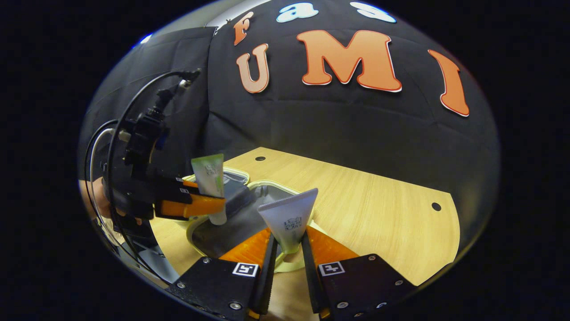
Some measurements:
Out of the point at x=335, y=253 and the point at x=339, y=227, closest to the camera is the point at x=335, y=253.
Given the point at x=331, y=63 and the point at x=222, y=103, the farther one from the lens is the point at x=222, y=103.
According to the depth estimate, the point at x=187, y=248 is 0.229 metres from the camera.
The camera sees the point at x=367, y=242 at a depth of 0.255 metres.
